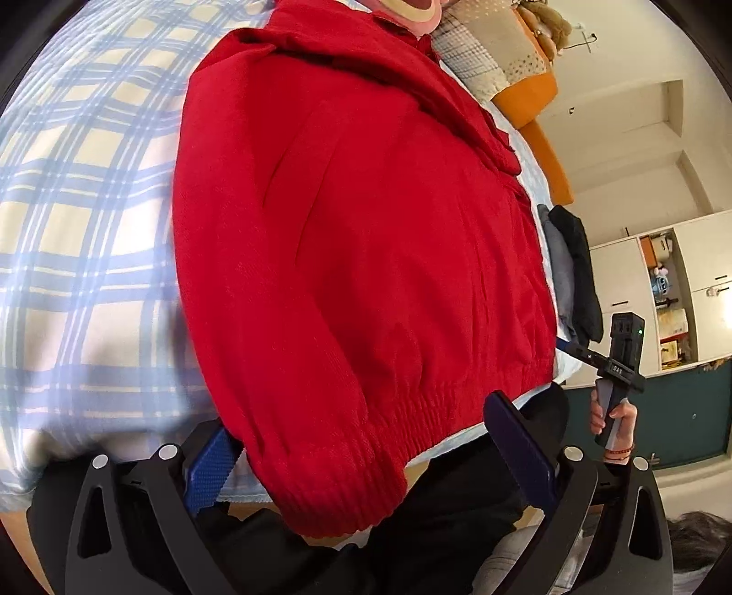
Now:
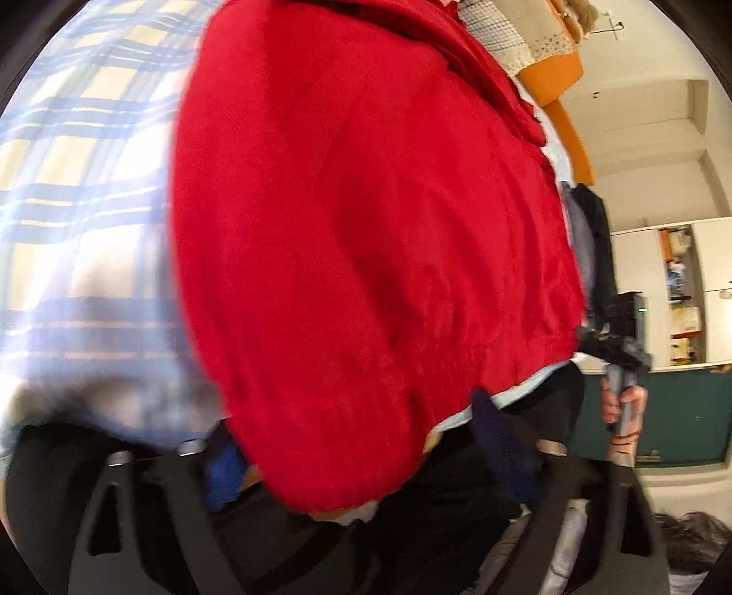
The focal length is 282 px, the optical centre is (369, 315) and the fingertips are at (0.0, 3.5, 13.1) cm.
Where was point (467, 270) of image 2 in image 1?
[435, 321]
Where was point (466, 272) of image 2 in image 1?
[433, 323]
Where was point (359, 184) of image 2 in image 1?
[333, 253]
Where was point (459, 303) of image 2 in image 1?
[427, 353]
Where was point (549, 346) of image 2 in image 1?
[525, 375]
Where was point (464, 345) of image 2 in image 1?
[433, 389]
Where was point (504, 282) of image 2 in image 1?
[473, 325]
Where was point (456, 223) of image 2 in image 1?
[423, 277]
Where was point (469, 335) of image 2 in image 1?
[439, 380]
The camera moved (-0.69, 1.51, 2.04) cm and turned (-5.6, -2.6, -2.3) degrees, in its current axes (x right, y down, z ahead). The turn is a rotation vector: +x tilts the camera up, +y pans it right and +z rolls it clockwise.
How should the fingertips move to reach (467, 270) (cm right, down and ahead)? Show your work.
In image 1: (435, 321)
Lens distortion: too large to triangulate
Depth by eye ≈ 17.0 cm
Right of the camera ≈ 6.3 cm
Down from the camera ≈ -2.9 cm
From the fingertips = (right, down, depth) - fingertips = (6.3, -2.9, 17.0) - (0.0, 3.5, 13.1) = (6.3, -6.4, 3.9) cm
Between the fingers? no
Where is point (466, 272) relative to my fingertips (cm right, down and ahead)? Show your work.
In image 1: (433, 323)
Lens distortion: too large to triangulate
Depth by eye ≈ 17.0 cm
Right of the camera ≈ 6.2 cm
Down from the camera ≈ -2.8 cm
From the fingertips = (right, down, depth) - fingertips = (6.2, -2.8, 17.0) - (0.0, 3.5, 13.1) = (6.2, -6.3, 3.9) cm
Between the fingers? no
